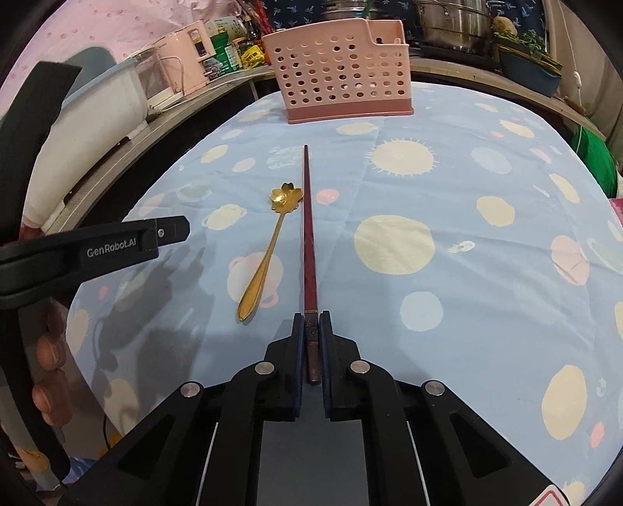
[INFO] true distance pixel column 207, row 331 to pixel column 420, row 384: 12.7 centimeters
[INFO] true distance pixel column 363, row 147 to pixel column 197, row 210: 18.1 centimeters
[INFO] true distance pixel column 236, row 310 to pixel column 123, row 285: 14.6 centimeters
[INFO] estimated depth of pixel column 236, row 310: 14.5 centimeters
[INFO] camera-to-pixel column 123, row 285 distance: 18.6 centimeters
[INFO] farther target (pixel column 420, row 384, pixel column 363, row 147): pixel column 363, row 147
